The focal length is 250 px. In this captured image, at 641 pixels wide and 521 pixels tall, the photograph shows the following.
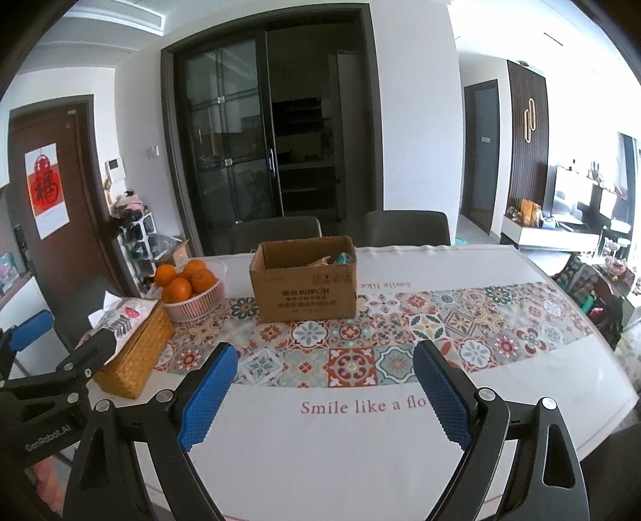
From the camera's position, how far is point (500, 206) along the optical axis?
2404mm

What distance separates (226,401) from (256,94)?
5.917ft

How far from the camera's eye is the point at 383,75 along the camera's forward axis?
1.162 meters

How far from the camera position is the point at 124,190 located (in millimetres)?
1555

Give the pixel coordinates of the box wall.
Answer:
[335, 258]

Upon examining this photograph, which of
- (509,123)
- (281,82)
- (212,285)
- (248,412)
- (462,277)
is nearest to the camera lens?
(248,412)

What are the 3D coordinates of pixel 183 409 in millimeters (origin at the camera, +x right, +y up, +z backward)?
(-49, -46, -66)

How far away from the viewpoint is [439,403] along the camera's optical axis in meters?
0.082

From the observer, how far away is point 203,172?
1.652m

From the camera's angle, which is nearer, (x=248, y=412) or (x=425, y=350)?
(x=425, y=350)

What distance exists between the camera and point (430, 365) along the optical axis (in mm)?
93

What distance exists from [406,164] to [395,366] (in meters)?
1.451

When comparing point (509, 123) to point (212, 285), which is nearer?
point (212, 285)

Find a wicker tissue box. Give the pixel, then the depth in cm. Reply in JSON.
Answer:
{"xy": [132, 345], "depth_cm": 40.5}

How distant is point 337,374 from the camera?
453 millimetres

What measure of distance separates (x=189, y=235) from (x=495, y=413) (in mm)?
2147

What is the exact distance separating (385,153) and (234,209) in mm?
1200

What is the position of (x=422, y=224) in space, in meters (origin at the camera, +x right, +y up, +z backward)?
(0.399, 0.210, -0.939)

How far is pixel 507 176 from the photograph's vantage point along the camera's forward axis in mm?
2119
